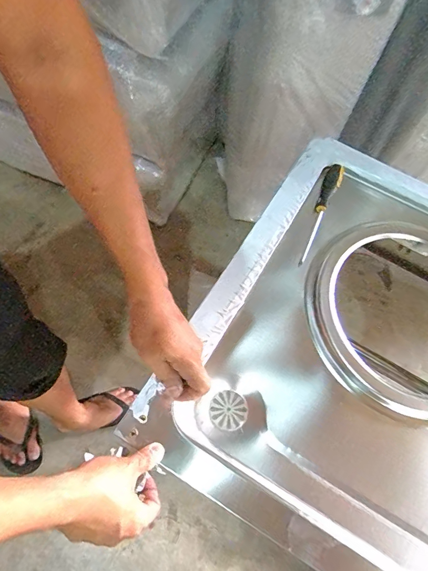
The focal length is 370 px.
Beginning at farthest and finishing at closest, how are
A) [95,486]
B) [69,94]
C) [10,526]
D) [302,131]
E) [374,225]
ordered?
[302,131]
[374,225]
[95,486]
[69,94]
[10,526]

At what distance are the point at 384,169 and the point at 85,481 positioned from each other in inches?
27.68

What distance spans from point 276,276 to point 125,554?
89.0 centimetres

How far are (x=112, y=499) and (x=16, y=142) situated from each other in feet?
4.643

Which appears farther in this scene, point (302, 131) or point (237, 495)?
point (302, 131)

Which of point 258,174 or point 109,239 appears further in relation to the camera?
point 258,174

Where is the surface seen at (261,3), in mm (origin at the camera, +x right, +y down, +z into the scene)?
(117, -692, 899)

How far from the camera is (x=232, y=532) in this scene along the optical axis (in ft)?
3.331

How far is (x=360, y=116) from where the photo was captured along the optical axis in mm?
1048

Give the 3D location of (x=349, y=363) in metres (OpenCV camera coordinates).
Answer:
(0.200, 0.115, 0.542)

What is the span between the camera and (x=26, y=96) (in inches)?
12.35

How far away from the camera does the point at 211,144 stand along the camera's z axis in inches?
55.88

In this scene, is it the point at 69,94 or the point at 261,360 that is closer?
the point at 69,94

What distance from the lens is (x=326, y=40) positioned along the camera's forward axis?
86.5cm

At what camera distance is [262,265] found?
0.581 m

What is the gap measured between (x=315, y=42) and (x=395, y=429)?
85.4 cm

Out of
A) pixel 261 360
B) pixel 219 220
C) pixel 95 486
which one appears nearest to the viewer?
pixel 95 486

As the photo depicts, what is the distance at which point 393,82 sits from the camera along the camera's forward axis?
94.7 centimetres

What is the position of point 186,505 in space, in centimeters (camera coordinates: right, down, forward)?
(-7.8, 62.0, 103.3)

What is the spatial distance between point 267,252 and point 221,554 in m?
0.877

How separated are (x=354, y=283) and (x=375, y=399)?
979 millimetres

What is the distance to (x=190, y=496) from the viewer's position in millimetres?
1046

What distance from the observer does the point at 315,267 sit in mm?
615
